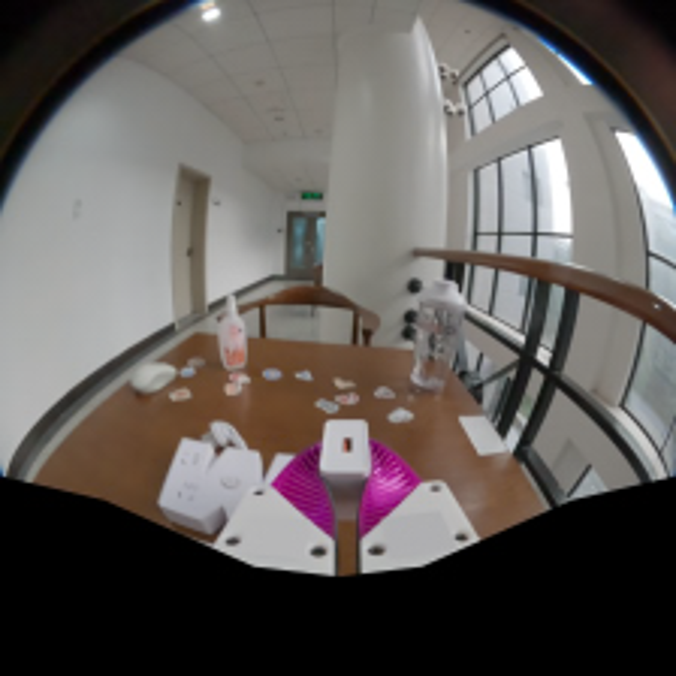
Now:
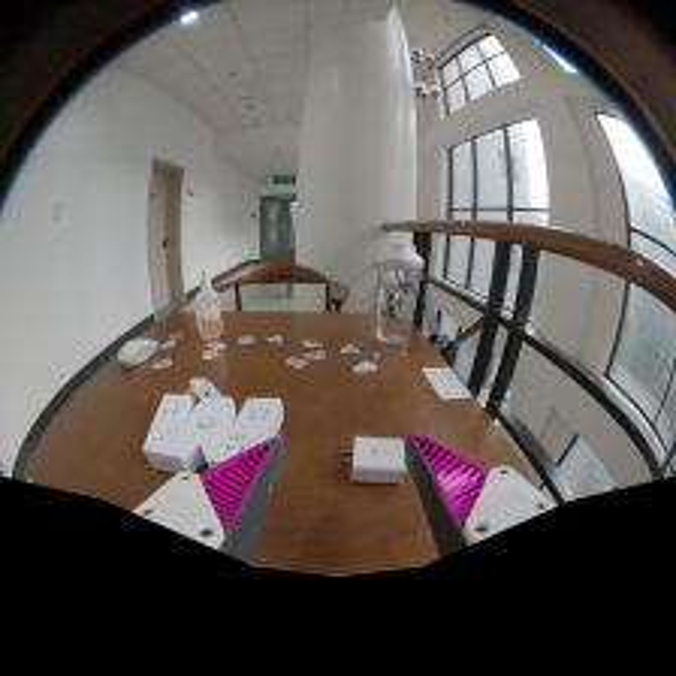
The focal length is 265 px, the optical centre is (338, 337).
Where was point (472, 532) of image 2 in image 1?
on the gripper
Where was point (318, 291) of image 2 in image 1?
[345, 316]
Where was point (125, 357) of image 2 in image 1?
[140, 383]
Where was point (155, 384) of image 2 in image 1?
[172, 419]
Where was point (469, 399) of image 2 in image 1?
[504, 453]
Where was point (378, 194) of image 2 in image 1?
[409, 218]
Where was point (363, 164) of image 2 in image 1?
[395, 186]
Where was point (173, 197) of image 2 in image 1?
[199, 207]
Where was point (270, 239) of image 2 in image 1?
[295, 256]
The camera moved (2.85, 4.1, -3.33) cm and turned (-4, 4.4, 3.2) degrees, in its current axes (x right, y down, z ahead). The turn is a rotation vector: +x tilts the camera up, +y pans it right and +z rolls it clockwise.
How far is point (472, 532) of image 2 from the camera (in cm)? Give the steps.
Same point in image 1: it moves with the camera, so can't triangulate
Depth: about 5.6 cm
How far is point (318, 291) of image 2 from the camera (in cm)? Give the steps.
Same point in image 1: (345, 316)
Lens distortion: small
With the camera's turn undone = (345, 316) rotated by (4, -4.4, -3.2) degrees = (323, 297)
Disparity in y = 297 - 291 = 6 px, too small to triangulate
Depth: about 176.7 cm
